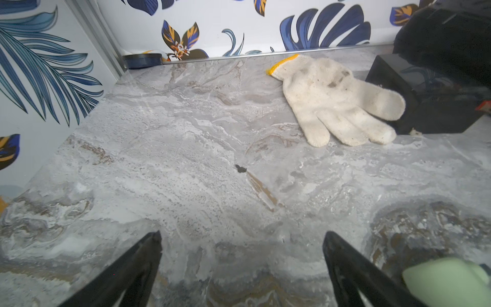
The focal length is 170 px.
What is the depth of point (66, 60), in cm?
29.0
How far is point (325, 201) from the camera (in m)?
0.162
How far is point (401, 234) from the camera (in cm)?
14.0
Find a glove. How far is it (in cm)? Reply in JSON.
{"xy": [335, 106], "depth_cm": 23.0}
